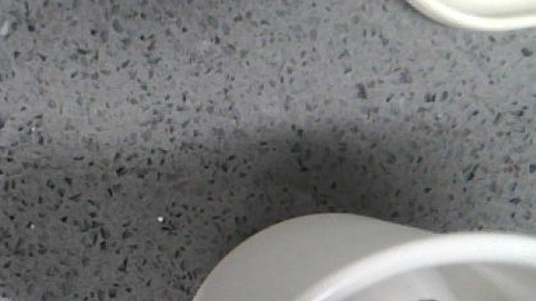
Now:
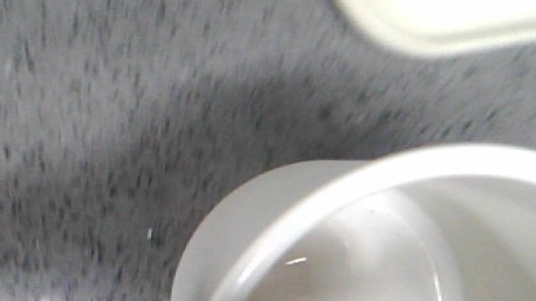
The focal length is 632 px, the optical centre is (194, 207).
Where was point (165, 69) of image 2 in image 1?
[182, 37]
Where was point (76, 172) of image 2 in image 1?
[79, 149]
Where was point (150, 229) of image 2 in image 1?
[161, 214]
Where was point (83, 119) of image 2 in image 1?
[88, 90]
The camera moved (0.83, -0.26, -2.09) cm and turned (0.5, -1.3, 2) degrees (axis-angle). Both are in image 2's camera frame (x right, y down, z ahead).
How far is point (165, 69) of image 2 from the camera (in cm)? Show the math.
Match in image 1: (182, 37)
Lens distortion: small
Corrected for the turn = (182, 37) rotated by (-0.5, 1.3, -2) degrees = (191, 43)
Disparity in x = 191 - 165 = 26 px
Pixels from centre = 191 - 194 = -3 px
Depth = (focal length * move right - pixels from centre * move ahead) / disparity = (632 * 0.83 - (-3) * (-2.09)) / 26 = (524.56 - 6.27) / 26 = 518.29 / 26 = 19.9 cm
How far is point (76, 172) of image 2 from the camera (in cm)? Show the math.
Match in image 1: (79, 149)
Lens distortion: small
Corrected for the turn = (79, 149) rotated by (-0.5, 1.3, -2) degrees = (92, 159)
Disparity in x = 92 - 76 = 16 px
Pixels from centre = 92 - 194 = -102 px
Depth = (focal length * move right - pixels from centre * move ahead) / disparity = (632 * 0.83 - (-102) * (-2.09)) / 16 = (524.56 - 213.18) / 16 = 311.38 / 16 = 19.5 cm
